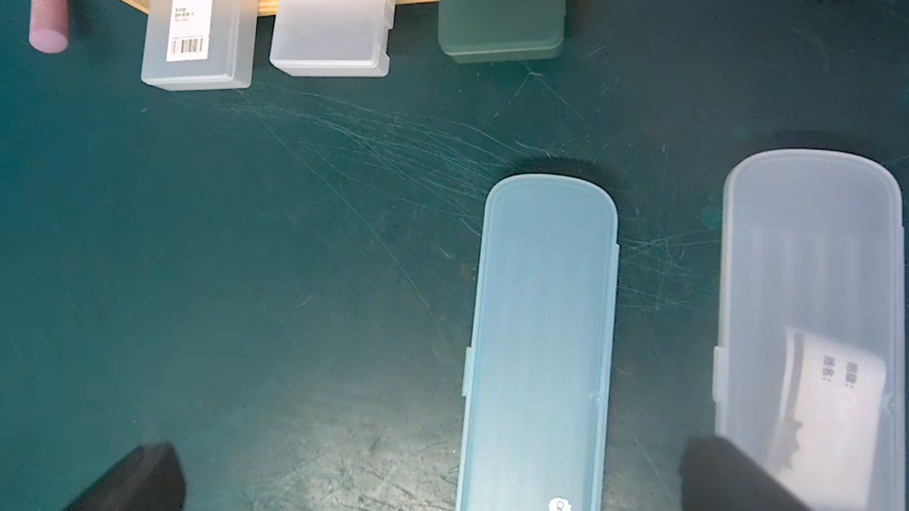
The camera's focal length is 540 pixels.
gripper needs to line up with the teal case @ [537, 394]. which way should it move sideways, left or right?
right

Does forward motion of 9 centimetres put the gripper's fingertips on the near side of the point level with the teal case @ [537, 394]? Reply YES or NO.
YES

